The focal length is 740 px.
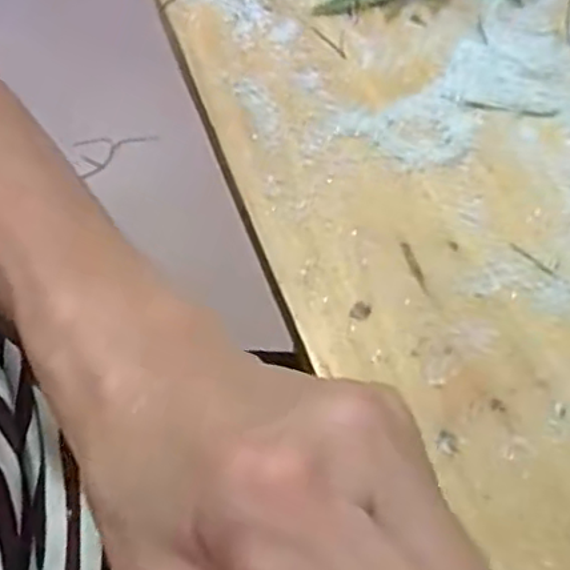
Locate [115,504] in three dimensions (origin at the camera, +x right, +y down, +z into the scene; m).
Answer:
(-0.039, 0.050, 0.174)

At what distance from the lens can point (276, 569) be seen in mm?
144

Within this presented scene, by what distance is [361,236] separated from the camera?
1.089ft

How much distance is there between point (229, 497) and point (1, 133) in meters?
0.18

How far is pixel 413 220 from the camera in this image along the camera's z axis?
337 mm

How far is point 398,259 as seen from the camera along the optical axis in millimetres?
326

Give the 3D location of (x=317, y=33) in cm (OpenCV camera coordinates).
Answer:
(1.8, -13.9, 40.1)

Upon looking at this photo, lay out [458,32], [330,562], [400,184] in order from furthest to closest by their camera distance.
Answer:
[458,32] > [400,184] > [330,562]

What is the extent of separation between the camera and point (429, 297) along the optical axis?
0.32 m

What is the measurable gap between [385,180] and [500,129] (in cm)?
6.7

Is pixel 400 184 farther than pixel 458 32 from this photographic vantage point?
No

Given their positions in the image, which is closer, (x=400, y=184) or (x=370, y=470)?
(x=370, y=470)

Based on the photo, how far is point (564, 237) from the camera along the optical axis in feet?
1.10

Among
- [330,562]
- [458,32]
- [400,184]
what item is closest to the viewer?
[330,562]

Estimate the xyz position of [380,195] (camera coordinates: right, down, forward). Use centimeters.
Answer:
(4.4, -4.3, 34.4)

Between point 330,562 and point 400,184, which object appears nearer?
point 330,562

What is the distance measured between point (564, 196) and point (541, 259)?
3.8cm

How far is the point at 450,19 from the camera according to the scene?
409 mm

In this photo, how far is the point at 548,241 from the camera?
33.3cm

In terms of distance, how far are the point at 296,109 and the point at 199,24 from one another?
0.09 metres

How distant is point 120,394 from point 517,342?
0.584 ft

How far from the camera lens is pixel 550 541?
0.864ft

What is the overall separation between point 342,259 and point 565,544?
138mm
